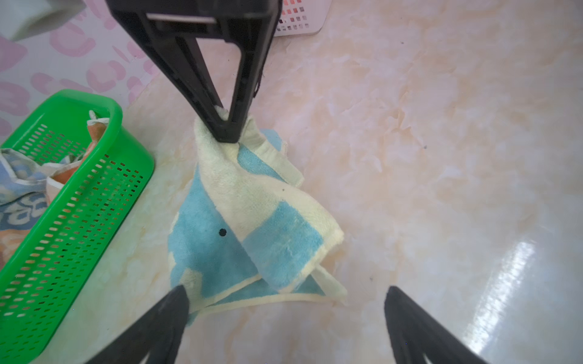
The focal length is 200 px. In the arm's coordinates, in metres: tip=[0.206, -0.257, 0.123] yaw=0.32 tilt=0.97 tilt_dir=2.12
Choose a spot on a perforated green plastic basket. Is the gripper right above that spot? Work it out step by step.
Perforated green plastic basket: pixel (45, 273)
Where the gripper would land: (321, 294)
Error right in the picture ~ -0.312 m
Error up in the picture ~ 0.023 m
Picture right, in the arm's axes = (cos(yaw), sin(yaw)) = (cos(0.32), sin(0.32)) = (0.949, 0.315)
Picture up, in the arm's axes = (-sin(yaw), cos(yaw)) = (-0.315, 0.949)
Move = error right * picture right + error up * picture up = -0.312 * (0.949, 0.315) + 0.023 * (-0.315, 0.949) = (-0.303, -0.076) m
New position = tip + move = (0.206, -0.257) + (-0.303, -0.076) = (-0.097, -0.333) m
Distance to move = sqrt((-0.303)**2 + (-0.076)**2) = 0.312 m
Lined up (within 0.02 m)? 0.312 >= 0.02, so no
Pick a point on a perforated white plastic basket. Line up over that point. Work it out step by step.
Perforated white plastic basket: pixel (304, 14)
Where the gripper would land: (321, 294)
Error right in the picture ~ 0.014 m (measured in the arm's xy plane; from this camera angle, the point appears left of the landing spot)
Error up in the picture ~ 0.350 m
Picture right, in the arm's axes = (cos(yaw), sin(yaw)) = (cos(0.32), sin(0.32)) = (0.949, 0.315)
Picture up, in the arm's axes = (-sin(yaw), cos(yaw)) = (-0.315, 0.949)
Move = error right * picture right + error up * picture up = 0.014 * (0.949, 0.315) + 0.350 * (-0.315, 0.949) = (-0.097, 0.337) m
New position = tip + move = (0.206, -0.257) + (-0.097, 0.337) = (0.109, 0.080) m
Distance to move = sqrt((-0.097)**2 + 0.337**2) = 0.351 m
Lined up to begin with (within 0.02 m)? 0.351 >= 0.02, so no
